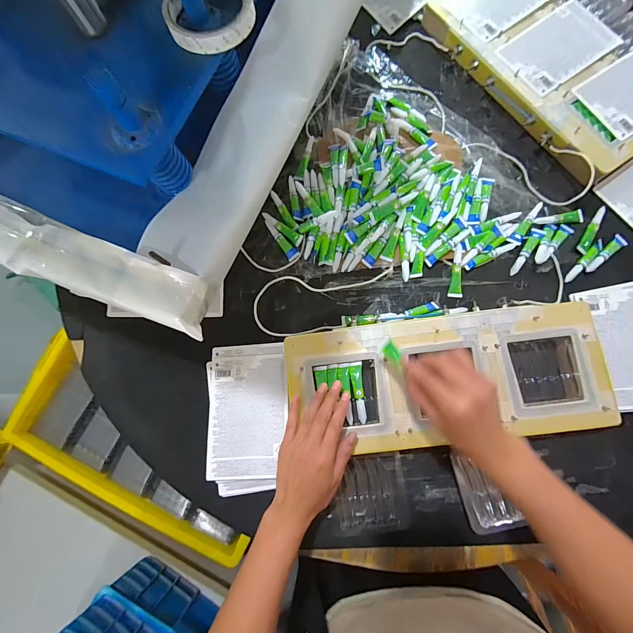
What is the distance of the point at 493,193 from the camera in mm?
523

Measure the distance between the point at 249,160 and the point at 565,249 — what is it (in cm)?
48.5

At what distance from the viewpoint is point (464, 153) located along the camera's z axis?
0.54 m

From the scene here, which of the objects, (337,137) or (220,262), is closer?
(220,262)

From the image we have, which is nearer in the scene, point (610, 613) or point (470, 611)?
point (610, 613)

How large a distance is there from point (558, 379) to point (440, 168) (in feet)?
1.17

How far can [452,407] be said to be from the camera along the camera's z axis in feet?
1.04

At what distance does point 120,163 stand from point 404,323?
15.13 inches

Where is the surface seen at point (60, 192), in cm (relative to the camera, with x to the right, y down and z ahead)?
(-30.3, -14.8, 37.8)

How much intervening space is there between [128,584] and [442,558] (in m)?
0.50

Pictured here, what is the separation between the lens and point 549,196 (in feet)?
1.71

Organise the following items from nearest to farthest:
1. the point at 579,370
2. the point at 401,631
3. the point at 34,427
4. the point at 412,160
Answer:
the point at 401,631, the point at 579,370, the point at 412,160, the point at 34,427

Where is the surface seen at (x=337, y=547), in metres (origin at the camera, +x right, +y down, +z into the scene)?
(0.029, 0.317, 0.437)

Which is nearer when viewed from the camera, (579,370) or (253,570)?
(253,570)

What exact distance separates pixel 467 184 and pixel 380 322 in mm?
265

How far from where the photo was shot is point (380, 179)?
19.66 inches

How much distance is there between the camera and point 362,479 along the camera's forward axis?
445mm

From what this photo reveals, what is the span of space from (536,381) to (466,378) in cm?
19.7

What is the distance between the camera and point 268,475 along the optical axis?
0.44 m

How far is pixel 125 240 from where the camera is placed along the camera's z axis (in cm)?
34.3

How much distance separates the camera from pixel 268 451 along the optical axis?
44.2 cm

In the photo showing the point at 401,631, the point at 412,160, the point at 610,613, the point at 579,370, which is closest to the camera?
the point at 610,613

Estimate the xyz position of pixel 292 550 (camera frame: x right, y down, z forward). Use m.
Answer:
(-0.027, 0.265, 0.361)
